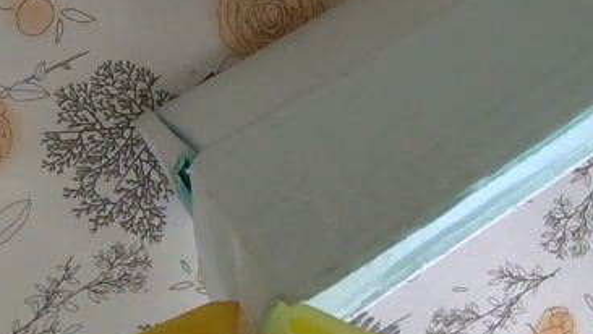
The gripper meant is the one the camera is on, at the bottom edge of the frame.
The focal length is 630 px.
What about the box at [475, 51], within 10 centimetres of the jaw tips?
Yes
